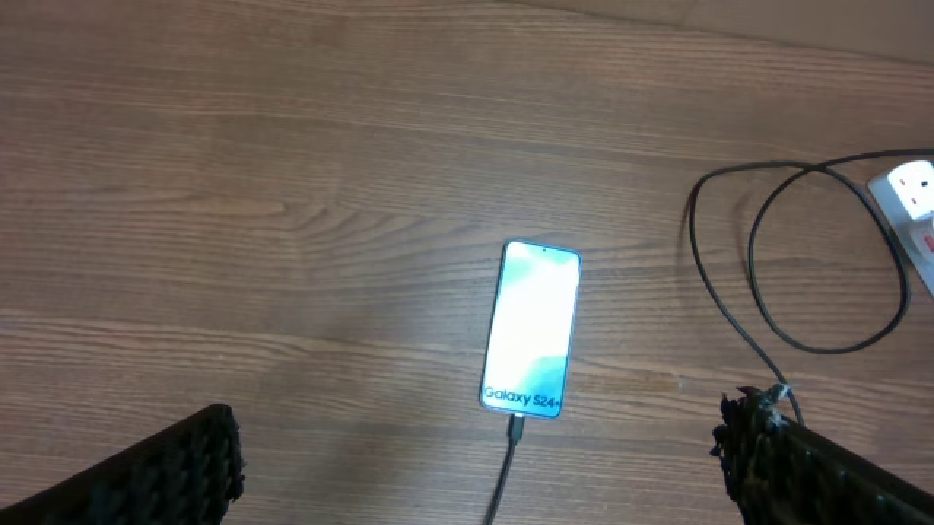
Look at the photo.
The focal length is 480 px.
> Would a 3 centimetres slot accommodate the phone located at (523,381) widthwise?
No
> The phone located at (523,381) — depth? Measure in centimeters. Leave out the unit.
43.3
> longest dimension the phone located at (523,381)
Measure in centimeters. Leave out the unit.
15.7
